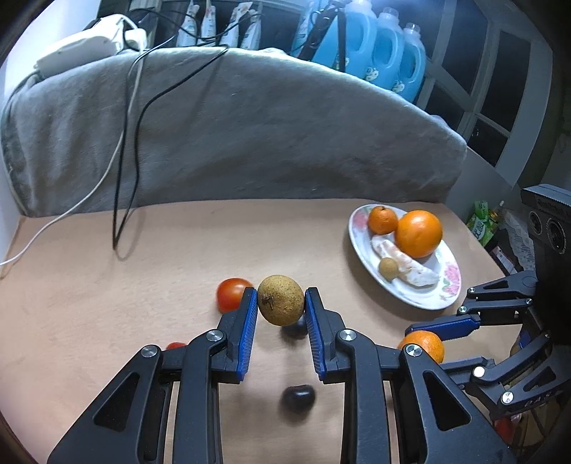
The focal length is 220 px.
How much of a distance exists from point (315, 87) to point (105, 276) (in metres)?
0.296

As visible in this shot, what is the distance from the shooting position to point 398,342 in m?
0.180

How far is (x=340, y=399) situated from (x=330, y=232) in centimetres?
19.8

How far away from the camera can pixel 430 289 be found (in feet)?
0.746

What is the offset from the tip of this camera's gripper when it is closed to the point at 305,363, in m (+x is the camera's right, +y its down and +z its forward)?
(0.020, 0.067, 0.026)

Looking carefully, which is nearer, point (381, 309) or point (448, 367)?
point (448, 367)

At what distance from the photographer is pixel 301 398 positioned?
12.1 cm

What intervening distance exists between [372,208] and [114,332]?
31.8cm

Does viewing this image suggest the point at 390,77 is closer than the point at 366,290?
No

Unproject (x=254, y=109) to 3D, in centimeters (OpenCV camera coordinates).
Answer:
(-2.8, -13.6, 20.5)

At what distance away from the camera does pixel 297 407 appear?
0.386ft

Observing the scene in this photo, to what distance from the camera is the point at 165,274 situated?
0.602 ft

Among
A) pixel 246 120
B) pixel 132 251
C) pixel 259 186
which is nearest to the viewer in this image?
pixel 132 251

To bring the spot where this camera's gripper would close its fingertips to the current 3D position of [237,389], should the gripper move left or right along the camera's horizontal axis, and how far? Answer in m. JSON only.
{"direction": "left", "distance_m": 0.032}

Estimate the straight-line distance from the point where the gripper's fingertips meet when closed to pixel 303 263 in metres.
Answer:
0.105

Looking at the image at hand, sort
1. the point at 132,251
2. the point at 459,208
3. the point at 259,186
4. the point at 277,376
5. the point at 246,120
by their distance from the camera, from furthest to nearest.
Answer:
the point at 459,208 > the point at 259,186 > the point at 246,120 > the point at 132,251 > the point at 277,376

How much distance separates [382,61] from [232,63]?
491mm

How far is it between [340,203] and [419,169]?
0.187m

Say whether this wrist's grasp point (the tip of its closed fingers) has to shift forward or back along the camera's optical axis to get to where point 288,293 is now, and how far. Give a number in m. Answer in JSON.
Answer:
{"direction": "back", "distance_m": 0.019}

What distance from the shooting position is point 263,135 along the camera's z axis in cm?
23.1

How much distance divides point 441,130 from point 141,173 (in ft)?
1.583

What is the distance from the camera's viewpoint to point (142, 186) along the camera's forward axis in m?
0.223

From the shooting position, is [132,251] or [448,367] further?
[132,251]

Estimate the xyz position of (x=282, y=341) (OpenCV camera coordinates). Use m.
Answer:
(0.001, 0.086, 0.167)

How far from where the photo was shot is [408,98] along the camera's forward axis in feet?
1.549

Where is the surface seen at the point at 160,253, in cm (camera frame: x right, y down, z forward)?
(-12.2, 1.7, 19.9)

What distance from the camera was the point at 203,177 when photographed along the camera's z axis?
0.247 metres
